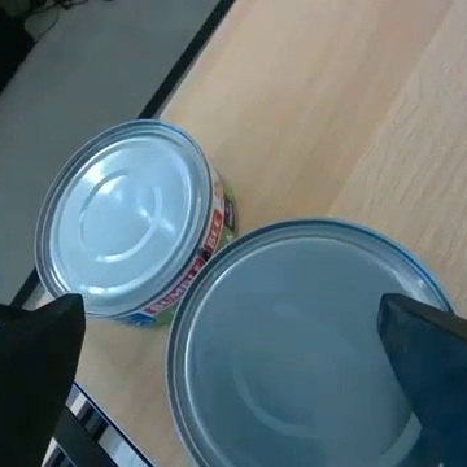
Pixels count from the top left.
Q1. How should the TCP move, along its own three axes, to reach the can seen at (135,222)?
A1. 0.033 m left, 0.008 m up, 0.051 m forward

